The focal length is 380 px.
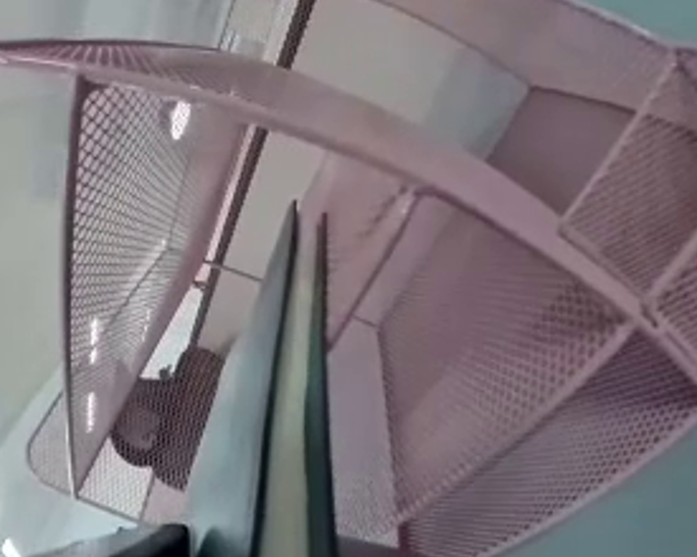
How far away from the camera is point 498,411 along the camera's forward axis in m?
0.137

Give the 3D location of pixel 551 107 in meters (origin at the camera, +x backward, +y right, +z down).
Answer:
(-0.308, 0.167, -0.138)

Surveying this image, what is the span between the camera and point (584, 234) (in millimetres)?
144

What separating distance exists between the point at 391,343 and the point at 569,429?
0.792ft

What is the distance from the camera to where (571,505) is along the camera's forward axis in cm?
16.2

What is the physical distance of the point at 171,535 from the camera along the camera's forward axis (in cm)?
7.5

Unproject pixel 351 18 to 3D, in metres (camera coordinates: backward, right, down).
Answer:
(-0.547, 0.022, -0.386)

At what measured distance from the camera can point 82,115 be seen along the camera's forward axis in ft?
0.237

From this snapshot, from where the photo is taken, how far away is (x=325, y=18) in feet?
1.785

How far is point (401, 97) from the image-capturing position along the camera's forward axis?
0.608 m

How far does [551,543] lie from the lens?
0.164m

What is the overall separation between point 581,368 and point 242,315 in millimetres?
736

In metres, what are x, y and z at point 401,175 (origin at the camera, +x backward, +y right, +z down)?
(-0.084, 0.012, -0.022)

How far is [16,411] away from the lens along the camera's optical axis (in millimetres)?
2070
